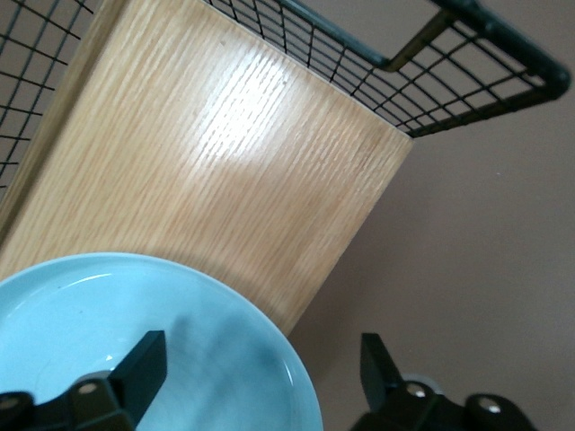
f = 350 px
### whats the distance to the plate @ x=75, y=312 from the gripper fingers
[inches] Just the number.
3.6

